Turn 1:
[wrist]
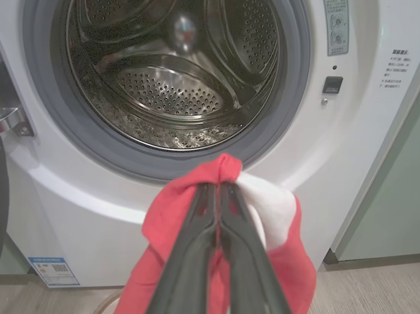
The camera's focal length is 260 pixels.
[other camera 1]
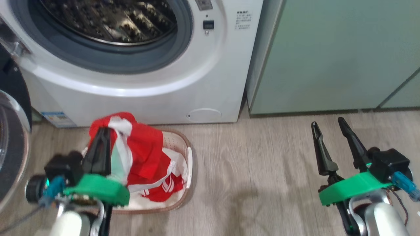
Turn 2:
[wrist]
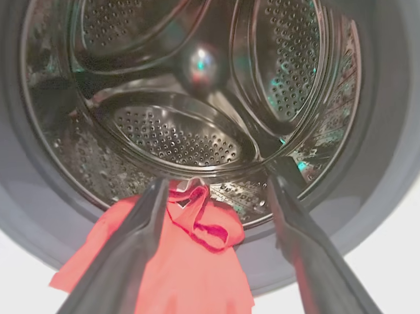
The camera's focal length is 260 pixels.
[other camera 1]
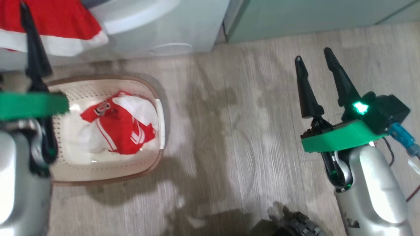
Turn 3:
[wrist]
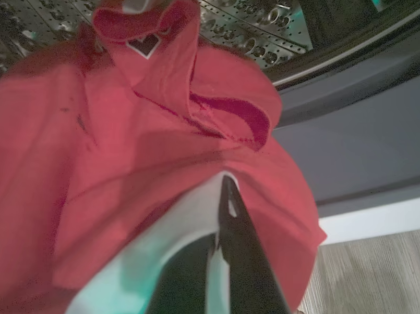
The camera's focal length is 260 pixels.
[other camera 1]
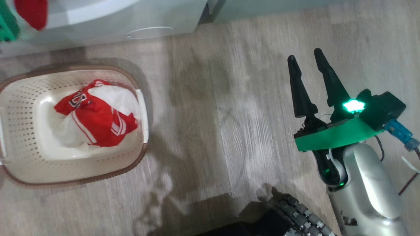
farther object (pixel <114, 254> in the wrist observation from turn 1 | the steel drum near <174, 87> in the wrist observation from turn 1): the steel drum near <174, 87> in the wrist observation from turn 1
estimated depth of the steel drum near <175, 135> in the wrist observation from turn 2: 570 mm
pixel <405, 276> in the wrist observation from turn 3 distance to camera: 491 mm
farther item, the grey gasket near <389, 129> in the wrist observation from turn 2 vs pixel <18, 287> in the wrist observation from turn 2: pixel <18, 287> in the wrist observation from turn 2
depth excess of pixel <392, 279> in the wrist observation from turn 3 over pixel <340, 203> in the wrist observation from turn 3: 346 mm
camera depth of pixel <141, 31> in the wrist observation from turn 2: 463 mm
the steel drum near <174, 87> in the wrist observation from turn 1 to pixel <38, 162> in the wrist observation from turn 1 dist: 408 mm
